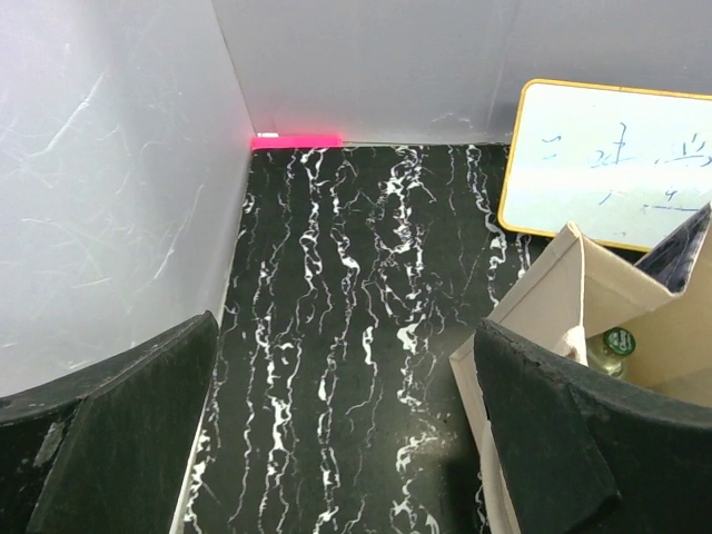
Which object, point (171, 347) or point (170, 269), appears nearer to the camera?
point (171, 347)

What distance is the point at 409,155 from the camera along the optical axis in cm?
73.5

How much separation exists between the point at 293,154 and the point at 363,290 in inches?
11.44

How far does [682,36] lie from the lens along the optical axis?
583 mm

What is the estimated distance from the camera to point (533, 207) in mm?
610

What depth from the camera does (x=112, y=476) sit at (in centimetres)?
8.6

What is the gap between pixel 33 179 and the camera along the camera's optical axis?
310mm

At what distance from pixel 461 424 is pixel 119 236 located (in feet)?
1.402

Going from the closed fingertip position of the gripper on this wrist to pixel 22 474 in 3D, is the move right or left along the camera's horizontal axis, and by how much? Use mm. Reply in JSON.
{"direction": "left", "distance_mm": 45}

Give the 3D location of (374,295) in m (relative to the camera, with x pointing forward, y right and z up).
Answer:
(0.610, 0.037, -0.035)

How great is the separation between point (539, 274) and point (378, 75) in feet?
1.524

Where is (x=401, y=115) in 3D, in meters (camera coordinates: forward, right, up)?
(0.727, 0.089, 0.258)

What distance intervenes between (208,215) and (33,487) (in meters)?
0.577

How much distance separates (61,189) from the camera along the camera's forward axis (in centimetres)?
33.7

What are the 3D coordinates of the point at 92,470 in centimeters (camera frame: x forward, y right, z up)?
(7.9, -4.7, -3.7)

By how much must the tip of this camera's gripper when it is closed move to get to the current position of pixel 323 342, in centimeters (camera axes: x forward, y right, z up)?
(43.3, -3.1, -7.7)

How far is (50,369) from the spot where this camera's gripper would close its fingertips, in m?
0.302

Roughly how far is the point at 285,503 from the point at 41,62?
47.5 cm

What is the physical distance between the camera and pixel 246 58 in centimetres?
65.8

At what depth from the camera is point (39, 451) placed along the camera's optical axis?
0.215 feet

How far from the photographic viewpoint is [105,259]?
15.53 inches

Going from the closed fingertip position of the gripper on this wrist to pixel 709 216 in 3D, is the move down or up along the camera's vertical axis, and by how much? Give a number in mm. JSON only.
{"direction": "up", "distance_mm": 54}

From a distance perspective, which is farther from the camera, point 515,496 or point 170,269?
point 170,269

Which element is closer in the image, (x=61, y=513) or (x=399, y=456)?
(x=61, y=513)

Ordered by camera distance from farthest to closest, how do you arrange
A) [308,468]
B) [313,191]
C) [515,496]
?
[313,191] > [308,468] > [515,496]

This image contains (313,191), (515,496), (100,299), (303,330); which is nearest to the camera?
(515,496)

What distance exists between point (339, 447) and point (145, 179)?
371mm
